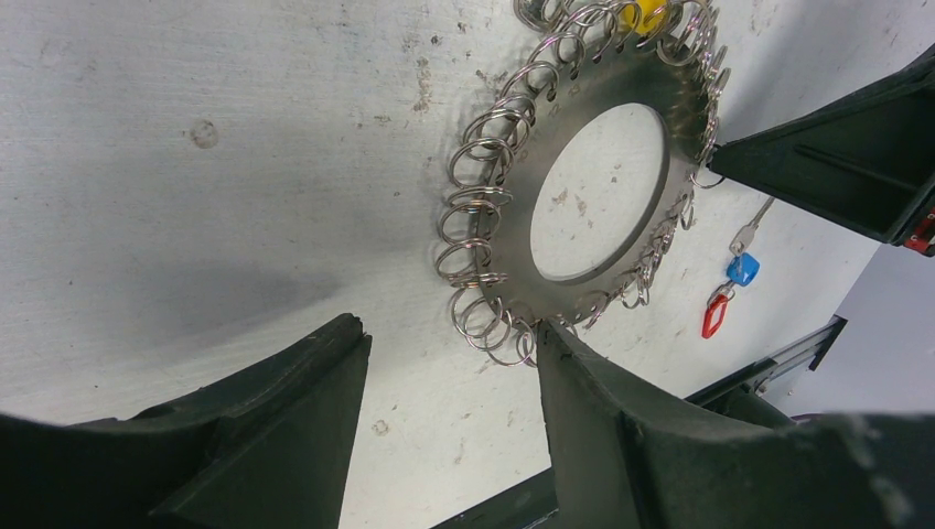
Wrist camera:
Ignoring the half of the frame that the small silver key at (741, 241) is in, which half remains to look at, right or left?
Left.

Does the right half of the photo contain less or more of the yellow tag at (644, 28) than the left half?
More.

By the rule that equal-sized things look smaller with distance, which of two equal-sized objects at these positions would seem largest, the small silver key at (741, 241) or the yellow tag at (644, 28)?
The yellow tag.

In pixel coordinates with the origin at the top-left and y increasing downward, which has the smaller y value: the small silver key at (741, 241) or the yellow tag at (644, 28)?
The yellow tag.

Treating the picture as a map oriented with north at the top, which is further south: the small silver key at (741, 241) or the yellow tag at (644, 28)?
The small silver key.

